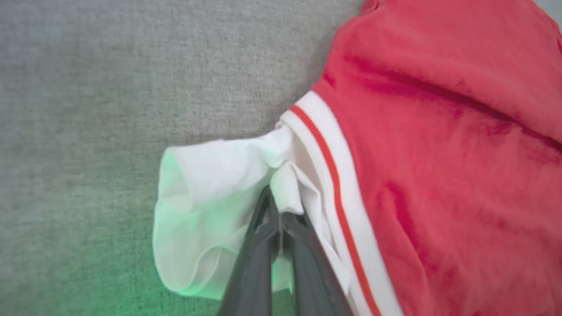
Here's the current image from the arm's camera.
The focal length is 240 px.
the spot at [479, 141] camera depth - 15.2 cm.
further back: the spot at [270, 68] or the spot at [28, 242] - The spot at [270, 68].
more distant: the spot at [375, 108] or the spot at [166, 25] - The spot at [375, 108].
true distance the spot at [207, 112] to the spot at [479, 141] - 17.1 cm.
